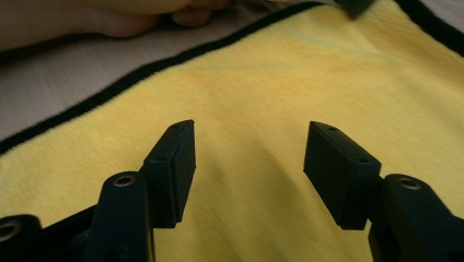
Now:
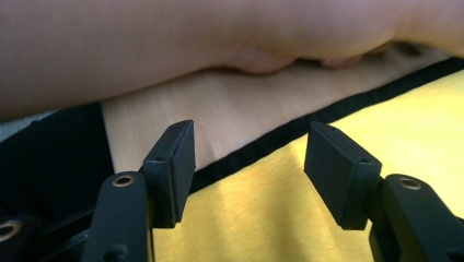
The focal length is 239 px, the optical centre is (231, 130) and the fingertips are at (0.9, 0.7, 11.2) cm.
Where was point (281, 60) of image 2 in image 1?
[131, 18]
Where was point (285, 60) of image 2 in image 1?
[136, 18]
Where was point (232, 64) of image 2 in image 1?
[89, 29]
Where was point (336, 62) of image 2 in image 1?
[183, 17]
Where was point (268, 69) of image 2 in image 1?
[128, 31]
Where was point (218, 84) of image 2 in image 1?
[91, 52]
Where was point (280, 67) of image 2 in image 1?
[140, 29]
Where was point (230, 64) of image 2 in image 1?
[87, 29]
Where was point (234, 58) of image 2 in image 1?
[86, 21]
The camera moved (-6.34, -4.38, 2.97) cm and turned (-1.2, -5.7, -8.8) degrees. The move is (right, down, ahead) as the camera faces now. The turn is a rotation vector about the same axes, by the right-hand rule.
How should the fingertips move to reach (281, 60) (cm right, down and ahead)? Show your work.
Match in image 1: (131, 18)
Lens distortion: small
Corrected for the turn = (131, 18) rotated by (1.2, 5.7, 8.8) degrees = (175, 4)
Disparity in x = 175 − 281 = -106 px
Pixels from centre = 175 − 231 = -56 px
Depth = (focal length × move right − pixels from centre × move ahead) ÷ disparity = (239 × (-6.34) − (-56) × 2.97) ÷ (-106) = (-1515.26 − (-166.32)) ÷ (-106) = -1348.94 ÷ (-106) = 12.7 cm
Right of the camera = (x − centre x) × depth ÷ focal length = (281 − 231) × 12.7 ÷ 239 = 2.7 cm
Down from the camera = (y − centre y) × depth ÷ focal length = (60 − 130) × 12.7 ÷ 239 = -3.7 cm
From the fingertips = (right, down, depth) − fingertips = (2.7, -3.7, 12.7) − (0.9, 0.7, 11.2) = (1.8, -4.4, 1.5) cm
If I closed now, would that point be between the fingertips? no
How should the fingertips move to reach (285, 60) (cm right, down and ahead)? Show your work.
Match in image 1: (136, 18)
Lens distortion: small
Corrected for the turn = (136, 18) rotated by (1.2, 5.7, 8.8) degrees = (180, 4)
Disparity in x = 180 − 285 = -105 px
Pixels from centre = 180 − 231 = -51 px
Depth = (focal length × move right − pixels from centre × move ahead) ÷ disparity = (239 × (-6.34) − (-51) × 2.97) ÷ (-105) = (-1515.26 − (-151.47)) ÷ (-105) = -1363.79 ÷ (-105) = 13.0 cm
Right of the camera = (x − centre x) × depth ÷ focal length = (285 − 231) × 13.0 ÷ 239 = 2.9 cm
Down from the camera = (y − centre y) × depth ÷ focal length = (60 − 130) × 13.0 ÷ 239 = -3.8 cm
From the fingertips = (right, down, depth) − fingertips = (2.9, -3.8, 13.0) − (0.9, 0.7, 11.2) = (2.0, -4.5, 1.8) cm
If I closed now, would that point be between the fingertips? no
